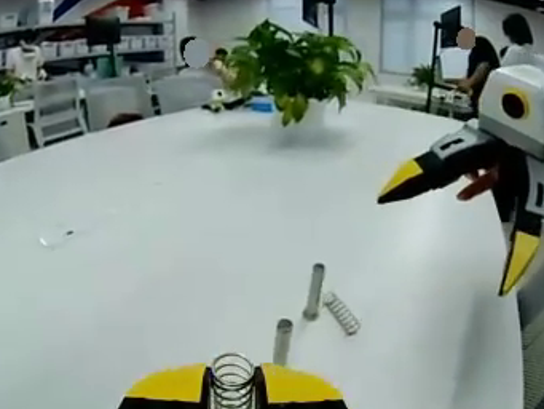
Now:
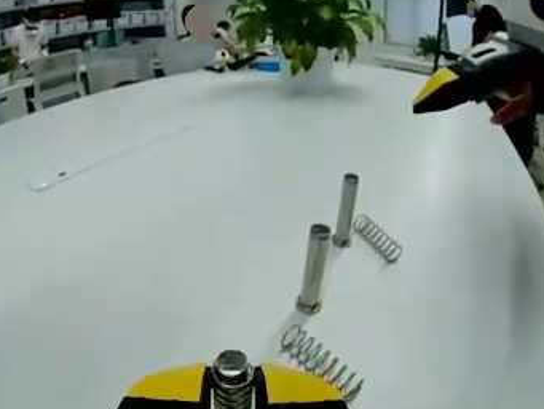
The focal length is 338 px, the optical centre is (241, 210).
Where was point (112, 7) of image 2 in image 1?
[112, 32]
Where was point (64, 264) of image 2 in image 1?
[77, 326]
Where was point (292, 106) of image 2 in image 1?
[283, 156]
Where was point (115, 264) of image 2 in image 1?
[121, 329]
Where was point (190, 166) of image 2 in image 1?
[184, 231]
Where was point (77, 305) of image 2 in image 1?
[92, 365]
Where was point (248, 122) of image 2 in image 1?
[239, 178]
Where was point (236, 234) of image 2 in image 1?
[223, 305]
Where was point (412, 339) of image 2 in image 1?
[360, 402]
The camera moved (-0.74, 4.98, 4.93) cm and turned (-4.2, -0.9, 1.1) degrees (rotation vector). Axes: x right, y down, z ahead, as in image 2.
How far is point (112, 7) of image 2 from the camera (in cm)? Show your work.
Match in image 1: (112, 32)
Lens distortion: too large to triangulate
Estimated depth ≈ 332.6 cm
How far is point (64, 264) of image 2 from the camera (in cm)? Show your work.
Match in image 1: (77, 326)
Lens distortion: too large to triangulate
Estimated depth ≈ 24.7 cm
